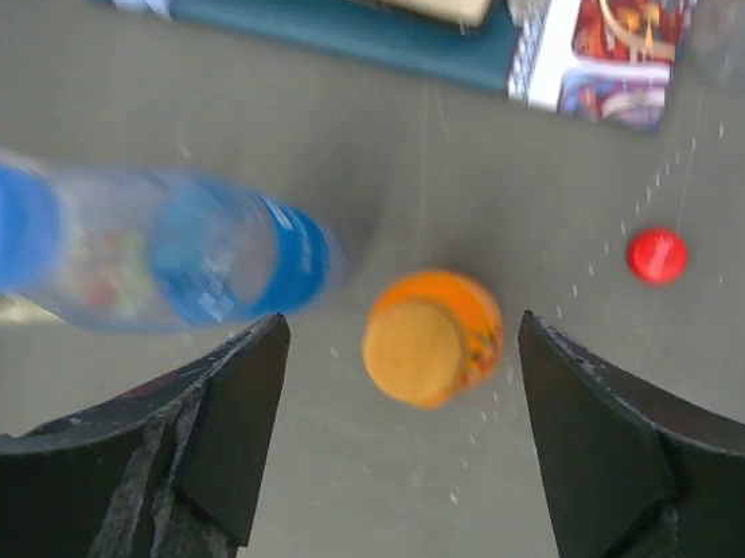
**Question:** With the photo rotated by one half turn, is the orange bottle seen at (433,340) to the right or left of the red cap seen at (656,256)?
**Answer:** right

**Question:** If image x increased to the left instead, would the x of the red cap seen at (656,256) minus the x of the orange bottle seen at (433,340) be positive or negative?
**Answer:** negative

